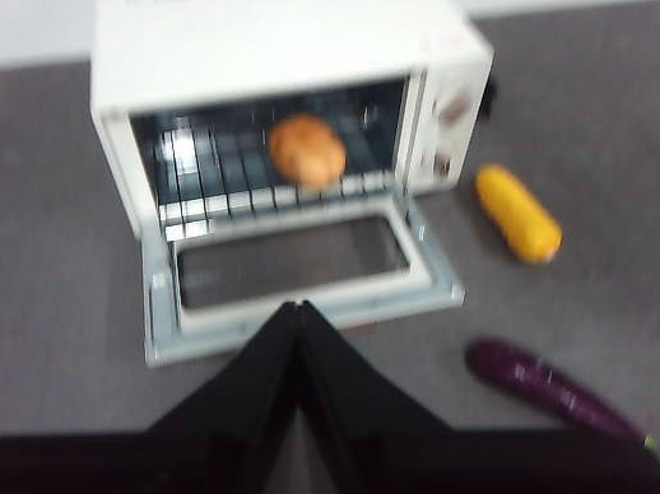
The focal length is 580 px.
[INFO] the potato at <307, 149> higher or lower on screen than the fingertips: higher
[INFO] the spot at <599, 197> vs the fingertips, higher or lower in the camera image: higher
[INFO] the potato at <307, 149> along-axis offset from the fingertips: 42cm
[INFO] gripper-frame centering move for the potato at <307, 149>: right by 1cm, down by 7cm
